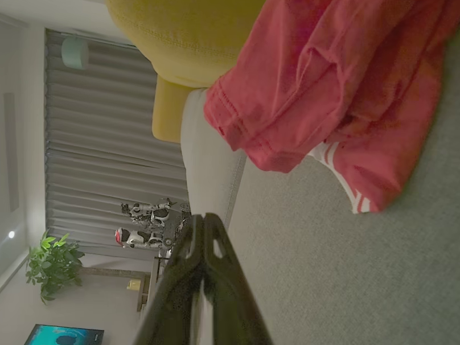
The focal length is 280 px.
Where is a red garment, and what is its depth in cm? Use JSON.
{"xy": [330, 86], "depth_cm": 15.6}
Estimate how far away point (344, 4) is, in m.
0.13
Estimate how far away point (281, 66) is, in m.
0.17
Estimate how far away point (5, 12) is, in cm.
263.3
